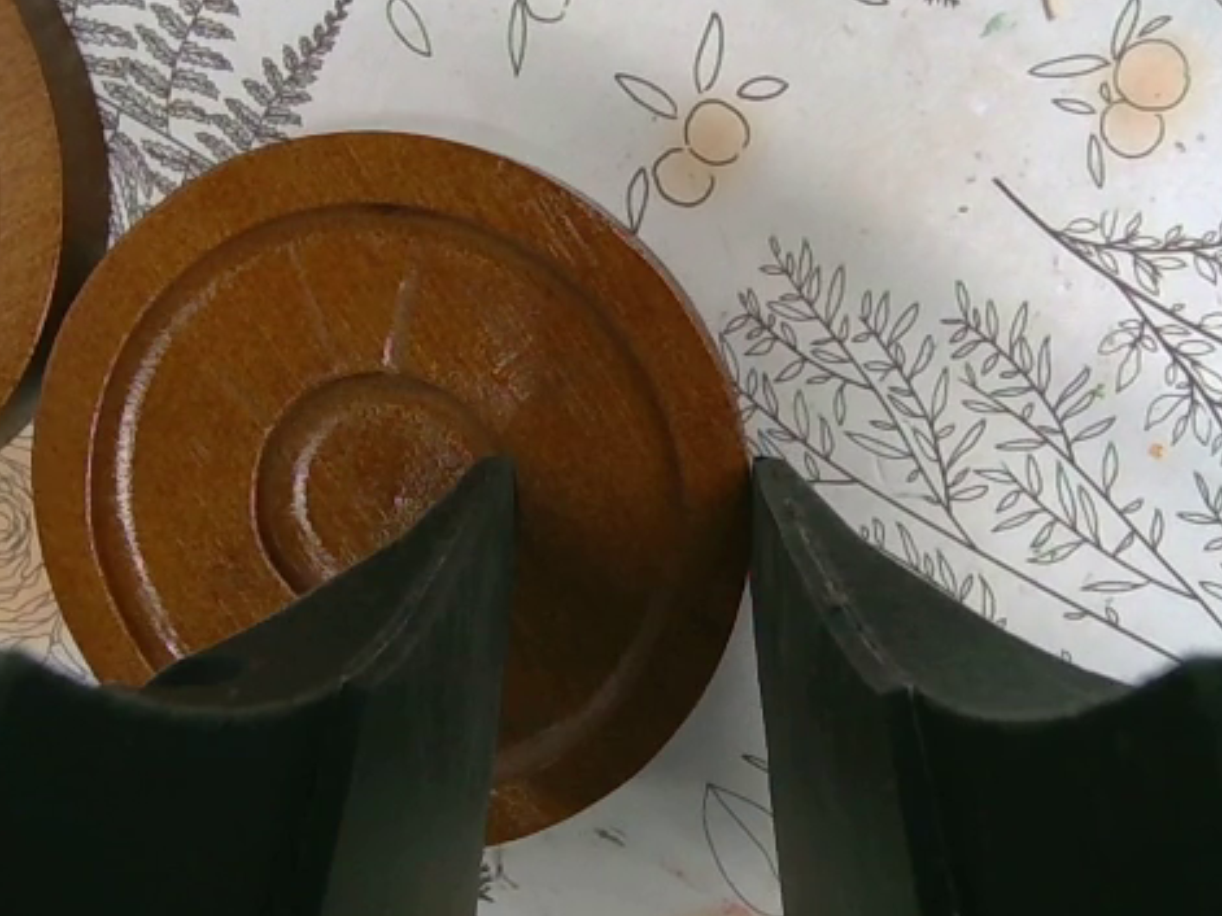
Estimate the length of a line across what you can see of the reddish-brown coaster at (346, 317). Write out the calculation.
True span: about 10.6 cm
Edge pixels: (69, 320), (737, 599)
Span in the image = sqrt((737 - 69)^2 + (599 - 320)^2) = 724 px
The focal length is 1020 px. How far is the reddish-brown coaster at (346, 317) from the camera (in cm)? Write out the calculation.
Distance = focal length * true span / span in the image = 1020 * 10.6 / 724 = 14.9 cm
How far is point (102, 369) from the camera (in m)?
0.149
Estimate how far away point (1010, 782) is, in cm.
4.7
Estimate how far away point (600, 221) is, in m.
0.140
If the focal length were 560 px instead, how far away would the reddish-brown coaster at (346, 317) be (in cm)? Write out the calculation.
Distance = focal length * true span / span in the image = 560 * 10.6 / 724 = 8.2 cm
